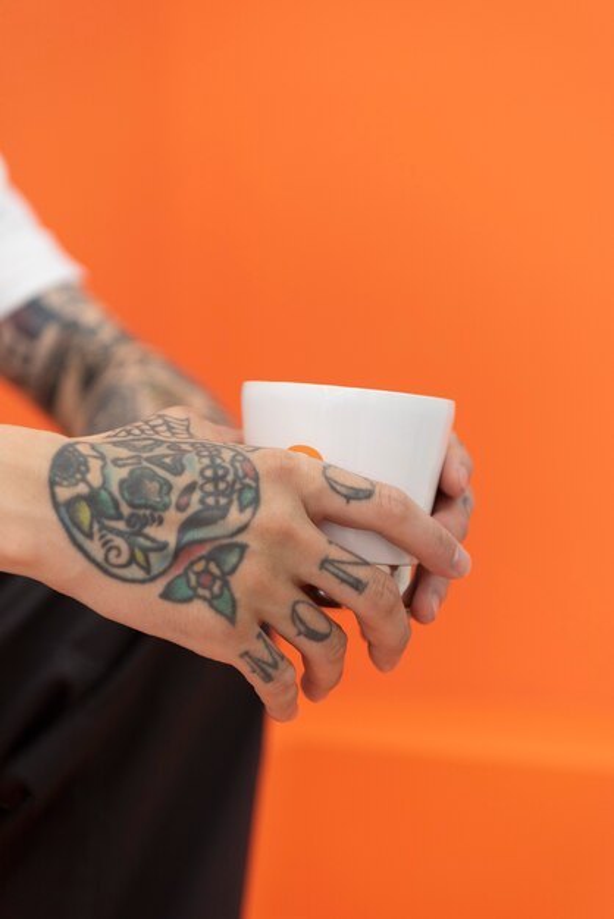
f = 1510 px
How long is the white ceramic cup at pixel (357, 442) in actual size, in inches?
3.8 inches
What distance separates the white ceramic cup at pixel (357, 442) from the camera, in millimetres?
673 millimetres
